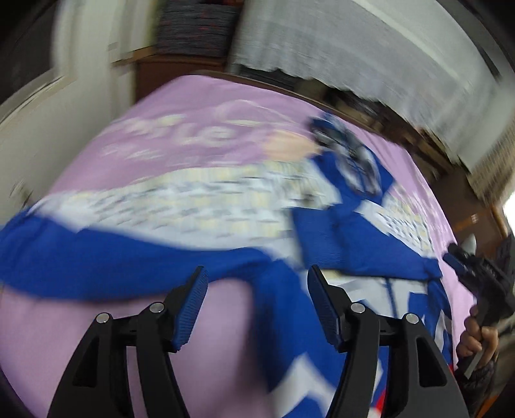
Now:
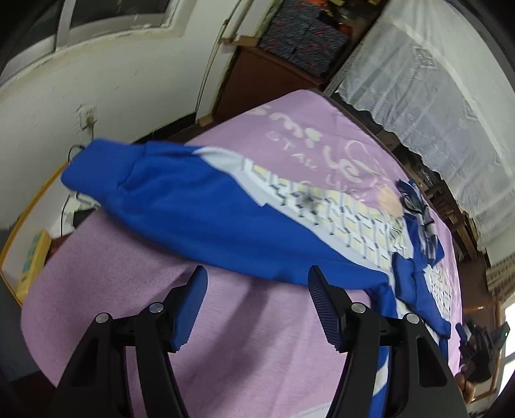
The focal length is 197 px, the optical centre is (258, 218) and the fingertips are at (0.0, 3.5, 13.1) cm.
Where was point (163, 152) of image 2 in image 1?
[14, 225]
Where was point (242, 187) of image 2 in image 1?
[62, 223]
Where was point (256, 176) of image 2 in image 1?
[74, 205]
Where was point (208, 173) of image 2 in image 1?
[41, 224]
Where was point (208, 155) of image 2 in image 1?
[39, 210]
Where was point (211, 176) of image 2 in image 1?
[43, 225]
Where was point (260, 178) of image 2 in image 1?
[81, 204]
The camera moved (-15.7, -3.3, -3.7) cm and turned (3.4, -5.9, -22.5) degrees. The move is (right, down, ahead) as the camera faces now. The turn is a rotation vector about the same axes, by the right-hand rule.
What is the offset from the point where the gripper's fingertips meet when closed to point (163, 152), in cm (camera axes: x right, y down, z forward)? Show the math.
In image 1: (14, 225)
Lens distortion: too large to triangulate
Depth by eye ≈ 14.9 cm
Right of the camera ≈ -8.2 cm
Down from the camera ≈ -5.7 cm
Offset = (right, down, depth) - fingertips = (-8.2, -5.7, 14.9) - (0.0, 3.5, 13.1) = (-8.2, -9.2, 1.8) cm
Would closing now pinch that exact spot? no
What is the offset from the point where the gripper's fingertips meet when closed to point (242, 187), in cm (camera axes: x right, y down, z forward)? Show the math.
In image 1: (62, 223)
Lens distortion: too large to triangulate
Depth by eye ≈ 18.3 cm
Right of the camera = (x - centre x) * depth / focal length = (242 - 258) * 18.3 / 197 = -1.5 cm
Down from the camera = (y - centre y) * depth / focal length = (187 - 218) * 18.3 / 197 = -2.9 cm
Offset = (right, down, depth) - fingertips = (-1.5, -2.9, 18.3) - (0.0, 3.5, 13.1) = (-1.5, -6.4, 5.2) cm
Would closing now pinch that exact spot? no
